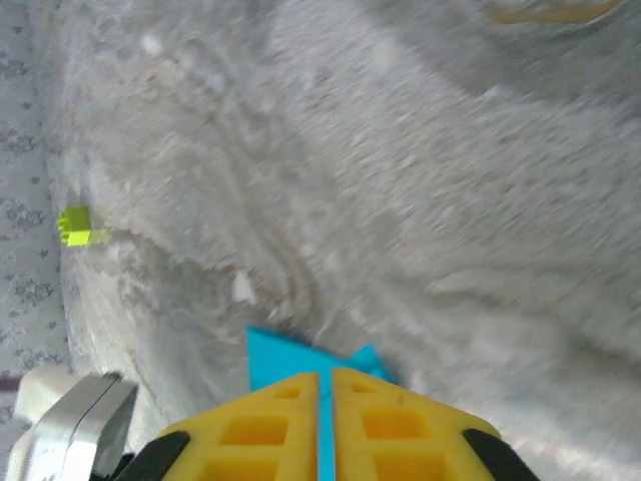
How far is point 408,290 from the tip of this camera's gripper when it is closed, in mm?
46

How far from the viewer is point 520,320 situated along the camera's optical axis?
0.330 ft

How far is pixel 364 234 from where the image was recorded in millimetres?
137

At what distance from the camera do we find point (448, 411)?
0.228ft

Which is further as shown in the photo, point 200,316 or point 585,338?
point 200,316

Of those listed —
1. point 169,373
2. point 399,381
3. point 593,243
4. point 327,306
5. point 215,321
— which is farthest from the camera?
point 169,373

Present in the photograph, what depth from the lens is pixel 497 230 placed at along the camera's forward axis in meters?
0.10

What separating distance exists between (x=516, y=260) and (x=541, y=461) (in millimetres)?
53

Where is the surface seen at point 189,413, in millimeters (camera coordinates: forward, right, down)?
(269, -92, 119)

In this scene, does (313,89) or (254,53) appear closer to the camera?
(313,89)

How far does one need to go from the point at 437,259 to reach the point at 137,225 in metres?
0.26

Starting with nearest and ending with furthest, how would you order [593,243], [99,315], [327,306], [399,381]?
[593,243], [399,381], [327,306], [99,315]

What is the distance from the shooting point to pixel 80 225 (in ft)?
1.36

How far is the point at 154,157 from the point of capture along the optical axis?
26.9 cm

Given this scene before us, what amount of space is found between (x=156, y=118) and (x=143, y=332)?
0.573 ft

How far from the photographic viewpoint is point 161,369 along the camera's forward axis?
301 mm

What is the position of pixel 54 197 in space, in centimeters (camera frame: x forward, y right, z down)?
(55.7, -38.4, -6.2)

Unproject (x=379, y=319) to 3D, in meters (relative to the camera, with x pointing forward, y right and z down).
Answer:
(0.136, 0.020, 0.027)

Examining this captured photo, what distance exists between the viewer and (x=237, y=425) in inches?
2.77

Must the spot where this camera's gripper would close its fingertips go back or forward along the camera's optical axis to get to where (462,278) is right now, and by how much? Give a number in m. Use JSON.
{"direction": "forward", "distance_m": 0.018}

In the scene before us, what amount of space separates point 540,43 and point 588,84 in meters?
0.01

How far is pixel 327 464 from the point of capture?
6.34 inches

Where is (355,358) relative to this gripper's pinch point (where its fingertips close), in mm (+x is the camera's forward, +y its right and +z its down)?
(53, 11, 8)

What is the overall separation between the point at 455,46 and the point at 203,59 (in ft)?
0.48

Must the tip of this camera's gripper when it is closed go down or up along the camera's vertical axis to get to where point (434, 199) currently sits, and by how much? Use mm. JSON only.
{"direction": "up", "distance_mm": 48}

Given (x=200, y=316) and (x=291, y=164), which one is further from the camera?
(x=200, y=316)

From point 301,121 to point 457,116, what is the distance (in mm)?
67
